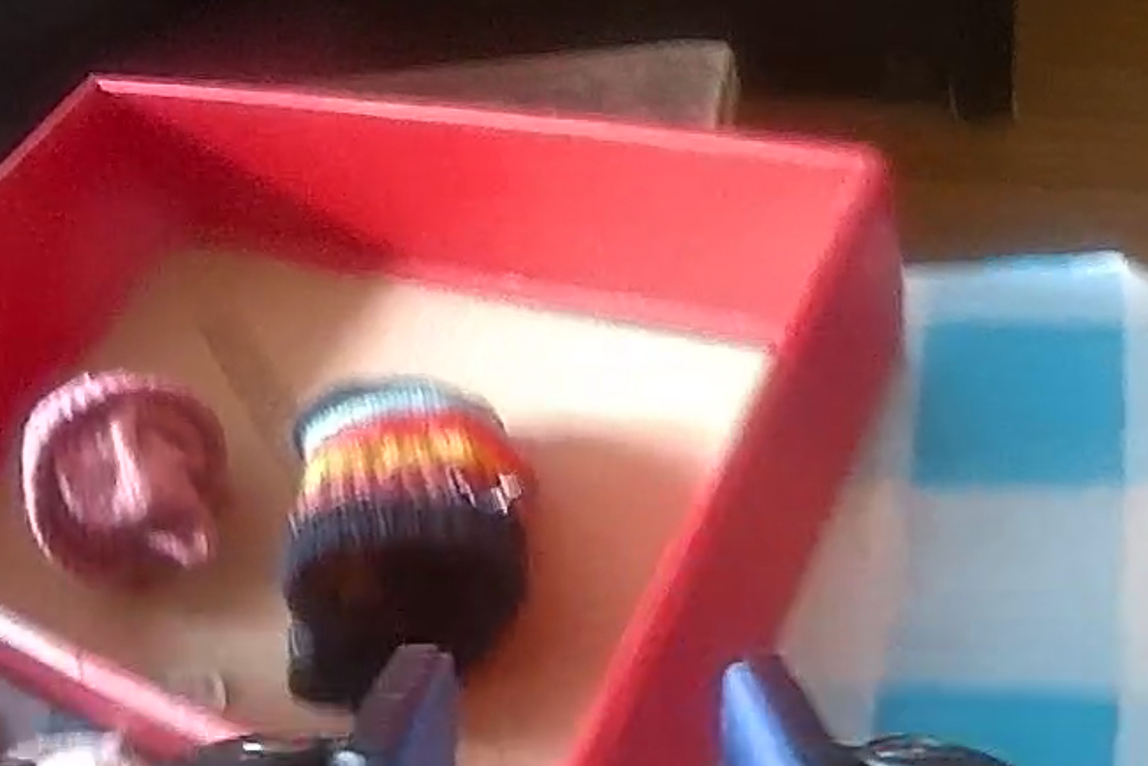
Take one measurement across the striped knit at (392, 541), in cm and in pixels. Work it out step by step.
Actual size ~ 5.5 cm
Edge pixels: (284, 541), (527, 541)
Size in the image = 527 - 284 = 243 px
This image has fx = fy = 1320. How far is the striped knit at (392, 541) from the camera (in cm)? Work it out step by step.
Distance from the camera = focal length * actual size / size in the image = 1320 * 5.5 / 243 = 29.9 cm
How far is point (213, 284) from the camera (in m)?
0.438
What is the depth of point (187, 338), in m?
0.424
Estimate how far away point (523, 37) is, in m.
0.846
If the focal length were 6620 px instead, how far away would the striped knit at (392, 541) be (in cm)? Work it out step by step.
Distance from the camera = focal length * actual size / size in the image = 6620 * 5.5 / 243 = 149.8 cm
